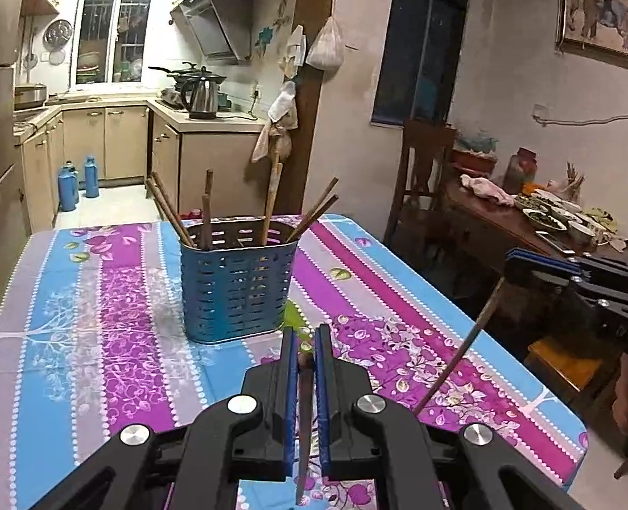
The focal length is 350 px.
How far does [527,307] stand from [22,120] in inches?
114.85

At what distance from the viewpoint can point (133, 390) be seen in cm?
34.9

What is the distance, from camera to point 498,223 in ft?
3.629

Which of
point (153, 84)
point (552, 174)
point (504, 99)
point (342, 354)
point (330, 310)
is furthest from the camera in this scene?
point (153, 84)

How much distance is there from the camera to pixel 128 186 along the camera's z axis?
2859 mm

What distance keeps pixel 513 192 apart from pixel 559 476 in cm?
199.3

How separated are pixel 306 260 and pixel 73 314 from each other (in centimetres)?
43.6

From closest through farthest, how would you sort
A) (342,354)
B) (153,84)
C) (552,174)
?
(342,354) < (552,174) < (153,84)

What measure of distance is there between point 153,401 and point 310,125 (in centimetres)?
151.1

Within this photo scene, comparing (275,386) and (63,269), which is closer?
(275,386)

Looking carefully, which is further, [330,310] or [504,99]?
[504,99]

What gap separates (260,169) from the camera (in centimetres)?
191.1

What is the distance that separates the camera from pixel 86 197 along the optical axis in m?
2.535

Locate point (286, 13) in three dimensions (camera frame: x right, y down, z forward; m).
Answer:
(-0.143, -1.357, 1.629)

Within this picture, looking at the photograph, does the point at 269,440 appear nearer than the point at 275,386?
Yes

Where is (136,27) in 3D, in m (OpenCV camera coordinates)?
(-1.759, -2.262, 2.609)

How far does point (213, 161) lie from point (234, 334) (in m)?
1.463

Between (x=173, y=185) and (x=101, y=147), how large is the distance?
1412 mm

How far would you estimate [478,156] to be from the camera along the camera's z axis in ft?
6.643

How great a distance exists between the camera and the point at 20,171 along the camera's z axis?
3.889 ft

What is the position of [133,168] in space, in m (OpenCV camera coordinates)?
(-1.631, -0.777, 2.813)

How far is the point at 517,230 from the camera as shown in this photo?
1076 millimetres

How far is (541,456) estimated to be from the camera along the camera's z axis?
0.336m
